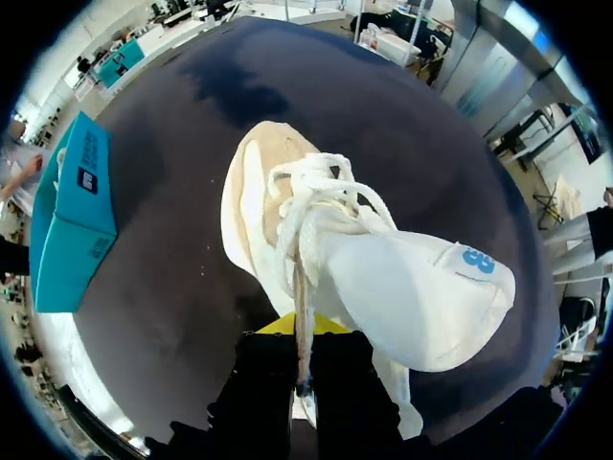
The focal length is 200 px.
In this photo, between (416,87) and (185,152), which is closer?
(185,152)

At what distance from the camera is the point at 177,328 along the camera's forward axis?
20.6 cm

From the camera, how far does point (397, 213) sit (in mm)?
228

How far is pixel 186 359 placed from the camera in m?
0.20

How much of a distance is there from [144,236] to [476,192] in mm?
519

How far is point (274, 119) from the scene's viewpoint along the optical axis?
0.26m

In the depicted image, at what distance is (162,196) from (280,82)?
0.27 m

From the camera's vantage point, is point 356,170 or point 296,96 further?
point 296,96

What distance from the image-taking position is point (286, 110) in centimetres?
26.6

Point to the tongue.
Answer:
[421,287]

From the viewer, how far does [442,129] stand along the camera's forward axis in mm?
256

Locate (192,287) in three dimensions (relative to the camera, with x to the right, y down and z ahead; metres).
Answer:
(-0.138, 0.066, 0.217)

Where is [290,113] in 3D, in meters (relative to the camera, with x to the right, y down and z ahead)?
(-0.021, -0.181, 0.264)

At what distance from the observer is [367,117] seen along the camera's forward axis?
260 millimetres

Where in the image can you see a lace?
[304, 287]

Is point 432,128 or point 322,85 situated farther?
point 322,85

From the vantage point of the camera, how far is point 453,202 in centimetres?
22.9

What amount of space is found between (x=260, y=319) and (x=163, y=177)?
0.834ft

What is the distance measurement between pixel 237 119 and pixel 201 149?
0.07m
